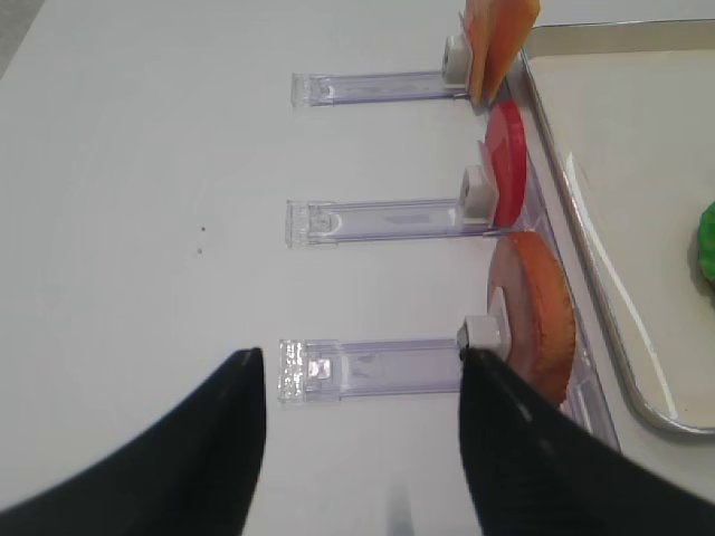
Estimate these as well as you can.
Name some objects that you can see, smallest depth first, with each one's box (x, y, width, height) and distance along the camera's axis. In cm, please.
1. orange toy food slice: [488, 231, 87, 174], 25.2 cm
2. clear plastic rail: [278, 338, 183, 65], 33.2 cm
3. red toy tomato slice: [485, 100, 42, 127], 33.7 cm
4. clear plastic rail: [286, 199, 218, 48], 39.9 cm
5. orange toy food slice: [464, 0, 77, 104], 41.6 cm
6. beige tray: [522, 20, 193, 414], 45.2 cm
7. clear plastic rail: [292, 70, 176, 37], 48.8 cm

